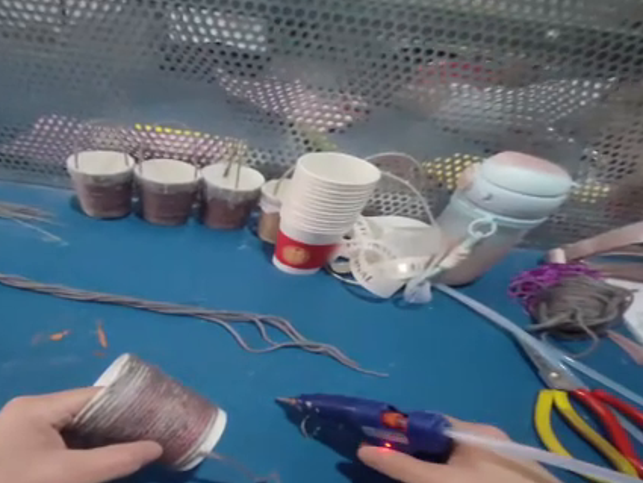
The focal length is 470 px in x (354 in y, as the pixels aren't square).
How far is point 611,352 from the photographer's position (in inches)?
20.11

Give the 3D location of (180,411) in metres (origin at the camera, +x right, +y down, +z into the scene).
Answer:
(-0.072, 0.117, 0.222)

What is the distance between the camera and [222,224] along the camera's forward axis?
548 millimetres

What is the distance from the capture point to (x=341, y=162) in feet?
1.494

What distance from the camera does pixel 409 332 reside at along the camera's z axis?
460 millimetres

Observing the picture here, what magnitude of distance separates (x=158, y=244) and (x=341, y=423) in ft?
1.048

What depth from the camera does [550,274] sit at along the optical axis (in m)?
0.583

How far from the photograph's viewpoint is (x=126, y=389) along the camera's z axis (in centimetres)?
21.1

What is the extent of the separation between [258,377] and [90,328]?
0.507ft

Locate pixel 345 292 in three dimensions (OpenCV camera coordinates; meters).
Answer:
(0.023, 0.069, 0.501)

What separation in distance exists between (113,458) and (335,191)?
33.4 cm

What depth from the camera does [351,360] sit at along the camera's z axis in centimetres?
40.3

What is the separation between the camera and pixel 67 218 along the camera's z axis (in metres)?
0.509

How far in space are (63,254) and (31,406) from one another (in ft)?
0.968

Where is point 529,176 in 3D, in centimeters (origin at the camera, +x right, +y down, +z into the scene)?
(16.9, -6.5, 48.7)

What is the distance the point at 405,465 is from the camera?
0.260 m
